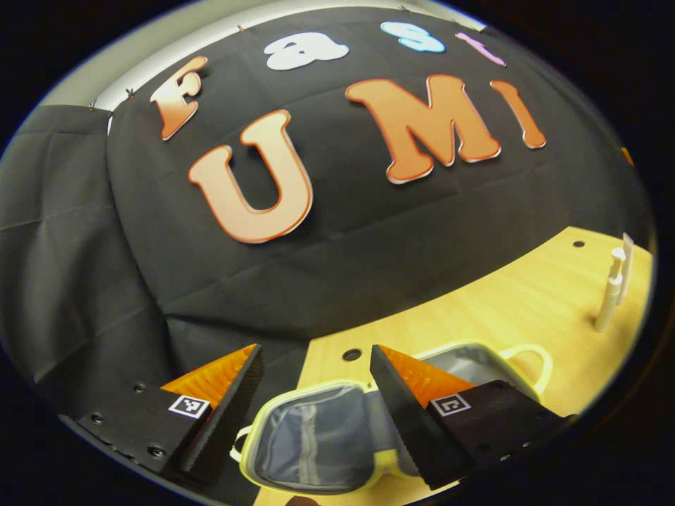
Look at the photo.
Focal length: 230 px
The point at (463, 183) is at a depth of 541 mm.
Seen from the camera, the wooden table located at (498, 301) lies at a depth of 528 mm.
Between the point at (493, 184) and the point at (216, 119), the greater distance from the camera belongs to the point at (493, 184).
